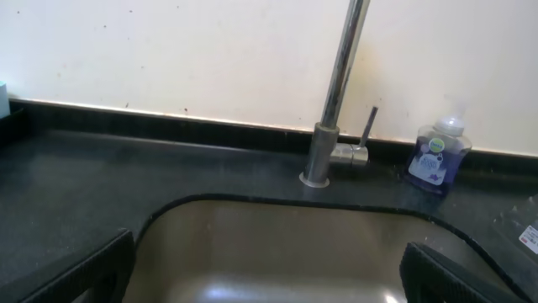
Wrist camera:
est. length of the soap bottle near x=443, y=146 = 0.134 metres
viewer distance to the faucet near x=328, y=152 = 0.426 metres
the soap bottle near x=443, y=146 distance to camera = 0.462 metres
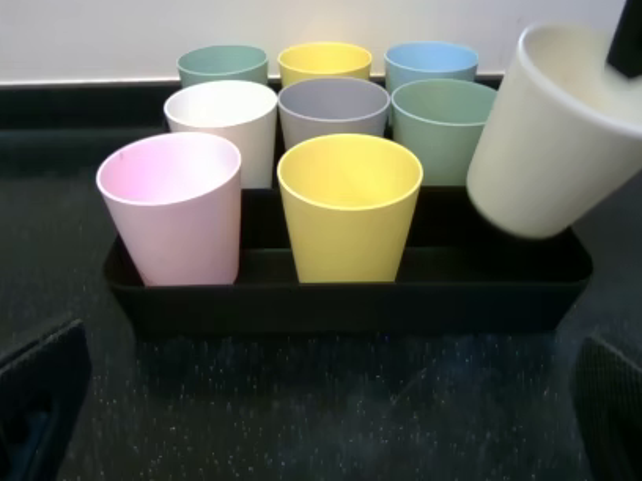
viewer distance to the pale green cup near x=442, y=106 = 0.357 metres
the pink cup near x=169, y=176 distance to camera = 0.287 metres
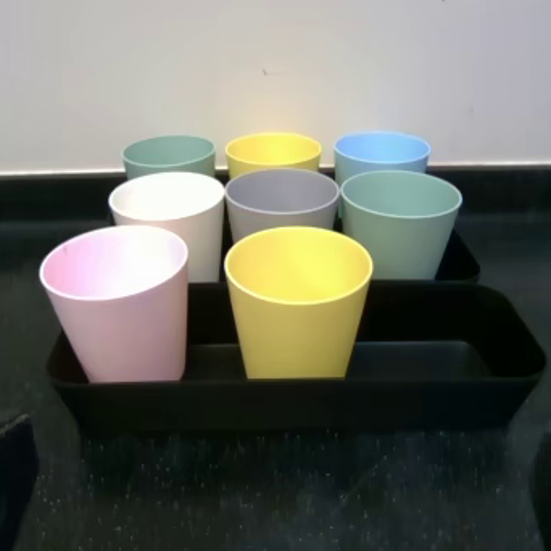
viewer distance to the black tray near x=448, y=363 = 0.324 metres
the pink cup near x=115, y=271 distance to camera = 0.288 metres
